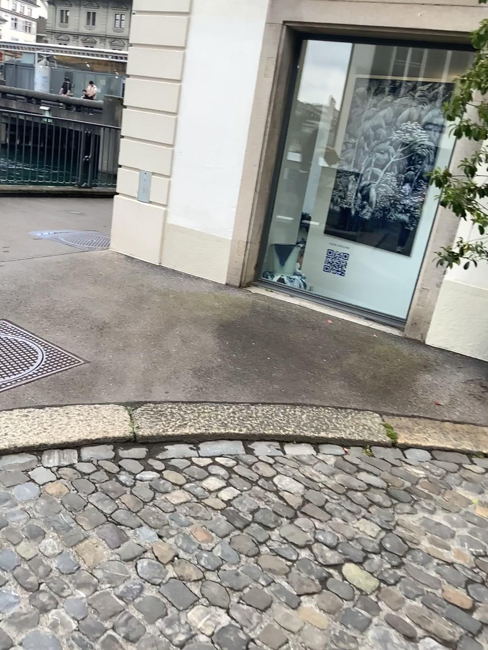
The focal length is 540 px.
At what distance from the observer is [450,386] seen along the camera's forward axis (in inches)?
139

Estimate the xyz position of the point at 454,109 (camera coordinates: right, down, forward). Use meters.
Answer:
(1.42, -1.40, 3.62)

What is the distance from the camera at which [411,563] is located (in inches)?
78.3

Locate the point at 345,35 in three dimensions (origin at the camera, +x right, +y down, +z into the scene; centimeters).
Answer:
(79, -219, 418)

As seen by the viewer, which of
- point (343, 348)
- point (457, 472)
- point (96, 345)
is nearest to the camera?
point (457, 472)

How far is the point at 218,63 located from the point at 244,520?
3.93m

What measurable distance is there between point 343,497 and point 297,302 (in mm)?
2547

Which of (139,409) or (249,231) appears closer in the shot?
(139,409)

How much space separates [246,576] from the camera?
1.82m

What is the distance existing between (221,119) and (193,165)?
19.1 inches

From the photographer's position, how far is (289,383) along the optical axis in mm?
3270

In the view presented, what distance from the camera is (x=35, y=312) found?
3707mm

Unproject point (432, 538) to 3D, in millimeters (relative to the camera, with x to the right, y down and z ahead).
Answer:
(747, 872, 2137)

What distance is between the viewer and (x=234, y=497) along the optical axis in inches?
87.9

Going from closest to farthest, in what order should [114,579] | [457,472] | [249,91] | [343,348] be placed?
1. [114,579]
2. [457,472]
3. [343,348]
4. [249,91]

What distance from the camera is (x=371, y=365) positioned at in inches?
144

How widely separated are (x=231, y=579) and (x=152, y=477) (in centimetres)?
62

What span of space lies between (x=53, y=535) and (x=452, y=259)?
252cm

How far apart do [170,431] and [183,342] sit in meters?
1.03

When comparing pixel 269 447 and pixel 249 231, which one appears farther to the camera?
pixel 249 231

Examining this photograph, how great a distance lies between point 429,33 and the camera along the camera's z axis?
3818 millimetres

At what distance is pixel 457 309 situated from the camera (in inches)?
158
